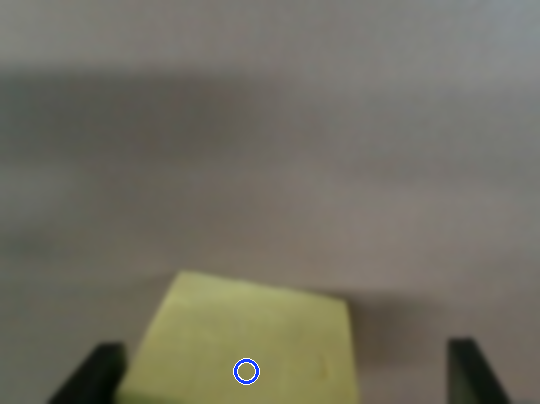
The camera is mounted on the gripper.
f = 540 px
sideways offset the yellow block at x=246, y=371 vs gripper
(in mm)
Left 10mm
